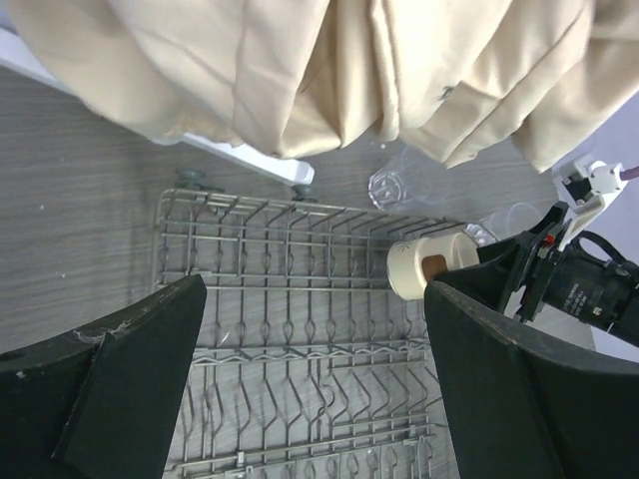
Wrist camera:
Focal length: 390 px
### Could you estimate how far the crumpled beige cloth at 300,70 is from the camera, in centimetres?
That's 13.0 cm.

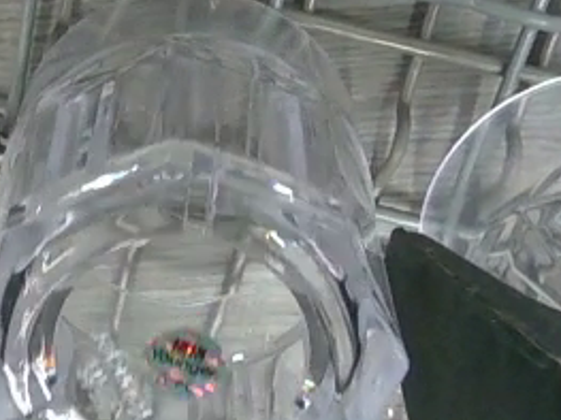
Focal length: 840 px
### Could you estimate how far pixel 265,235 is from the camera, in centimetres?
That's 11.8 cm.

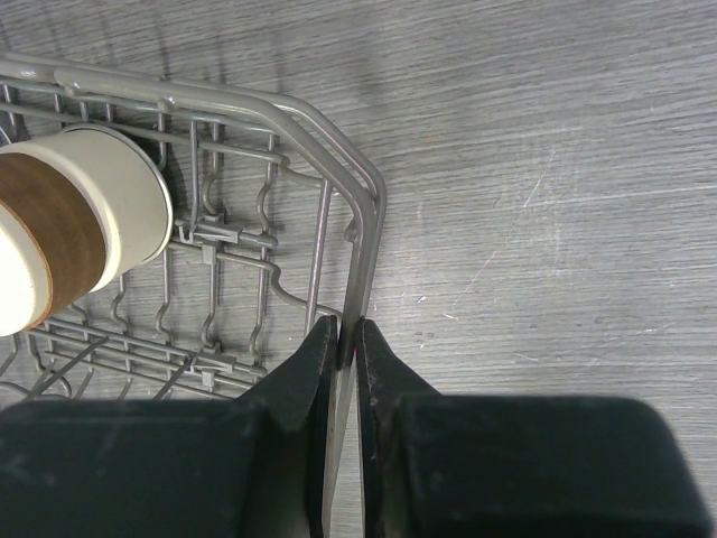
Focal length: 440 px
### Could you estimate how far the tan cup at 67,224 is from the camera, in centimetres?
That's 16.7 cm.

